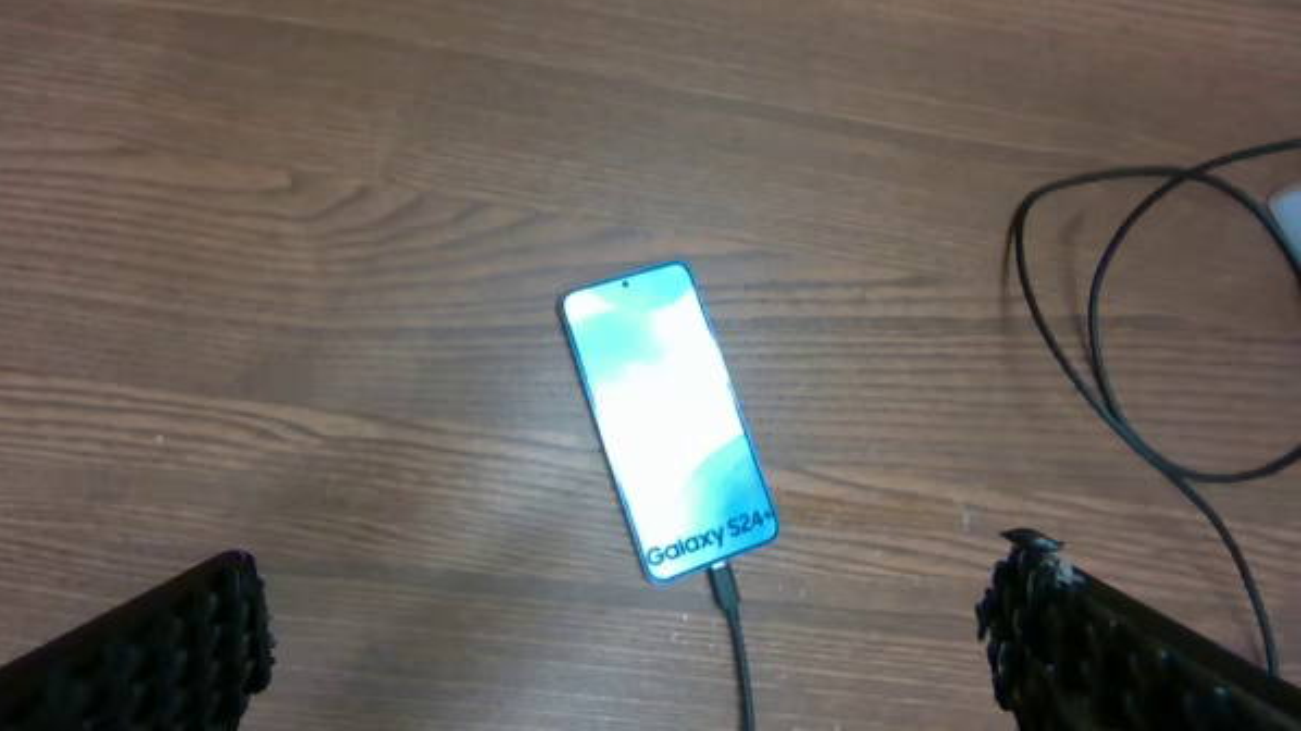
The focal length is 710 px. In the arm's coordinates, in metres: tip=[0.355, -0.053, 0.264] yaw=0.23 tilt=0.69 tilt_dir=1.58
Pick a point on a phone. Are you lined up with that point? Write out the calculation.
Phone: at (655, 379)
Where the gripper would land if it went straight down: (506, 519)
Error right in the image ~ 0.076 m
Error up in the image ~ 0.073 m
Image right, in the arm's axes = (cos(yaw), sin(yaw)) = (cos(0.23), sin(0.23)) = (0.974, 0.228)
Image up, in the arm's axes = (-sin(yaw), cos(yaw)) = (-0.228, 0.974)
Move = error right * image right + error up * image up = 0.076 * (0.974, 0.228) + 0.073 * (-0.228, 0.974) = (0.057, 0.088) m
New position = tip + move = (0.355, -0.053) + (0.057, 0.088) = (0.412, 0.035) m
Distance to move = sqrt(0.057**2 + 0.088**2) = 0.105 m
Lined up (within 0.02 m)? 0.105 >= 0.02, so no
